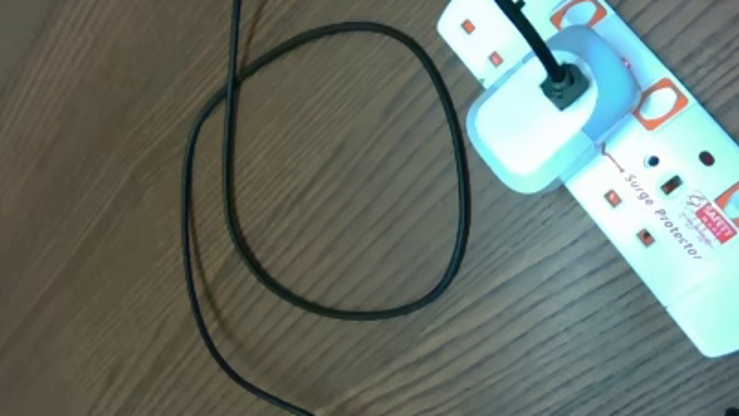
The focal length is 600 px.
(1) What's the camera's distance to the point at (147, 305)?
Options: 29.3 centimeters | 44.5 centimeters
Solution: 44.5 centimeters
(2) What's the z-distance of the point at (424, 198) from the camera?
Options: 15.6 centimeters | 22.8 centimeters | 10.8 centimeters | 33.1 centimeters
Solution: 33.1 centimeters
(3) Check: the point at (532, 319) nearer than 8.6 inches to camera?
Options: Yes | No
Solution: No
